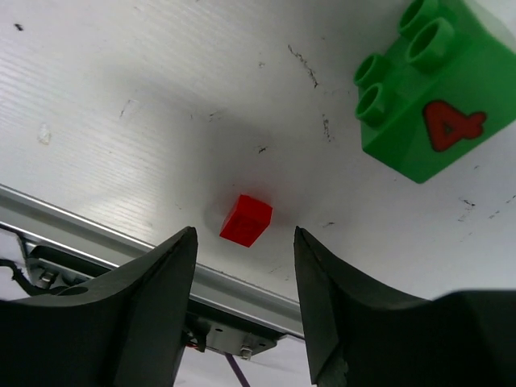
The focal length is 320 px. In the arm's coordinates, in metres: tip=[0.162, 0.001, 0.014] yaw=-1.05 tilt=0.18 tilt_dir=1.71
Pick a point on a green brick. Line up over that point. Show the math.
Green brick: at (452, 56)
Going straight down, the gripper lands at: (244, 233)
Error right in the picture ≈ 0.047 m
Error up in the picture ≈ 0.096 m
Picture right, in the arm's axes = (cos(yaw), sin(yaw)) = (cos(-1.05), sin(-1.05)) = (0.498, -0.867)
Picture up, in the arm's axes = (-sin(yaw), cos(yaw)) = (0.867, 0.498)
Move = error right * picture right + error up * picture up = 0.047 * (0.498, -0.867) + 0.096 * (0.867, 0.498) = (0.107, 0.007) m
New position = tip + move = (0.162, 0.001) + (0.107, 0.007) = (0.269, 0.008) m
Distance to move = sqrt(0.107^2 + 0.007^2) = 0.107 m
Already lined up (within 0.02 m)? 0.107 >= 0.02, so no
